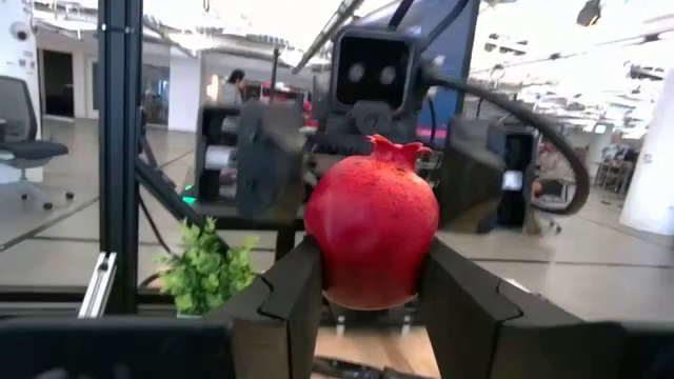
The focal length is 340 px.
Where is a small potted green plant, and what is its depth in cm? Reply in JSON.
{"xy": [204, 275], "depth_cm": 39.2}
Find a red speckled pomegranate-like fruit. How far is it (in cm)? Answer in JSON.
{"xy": [373, 211], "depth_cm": 8.5}
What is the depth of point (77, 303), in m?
0.479
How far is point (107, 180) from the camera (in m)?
0.419
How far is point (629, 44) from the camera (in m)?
4.541
